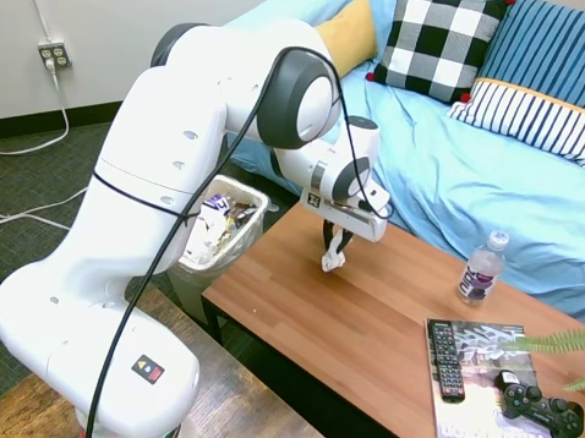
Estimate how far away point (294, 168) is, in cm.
88.4
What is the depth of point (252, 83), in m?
0.472
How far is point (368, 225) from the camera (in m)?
0.998
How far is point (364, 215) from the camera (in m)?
0.997
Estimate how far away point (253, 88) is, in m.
0.472
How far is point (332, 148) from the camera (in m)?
0.870
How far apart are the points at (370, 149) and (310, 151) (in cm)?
12.0
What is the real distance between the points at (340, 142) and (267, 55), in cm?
41.7
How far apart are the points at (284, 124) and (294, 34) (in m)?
0.154
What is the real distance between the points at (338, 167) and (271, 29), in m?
0.322
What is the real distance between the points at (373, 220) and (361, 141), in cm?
18.3
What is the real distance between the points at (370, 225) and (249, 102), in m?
0.582
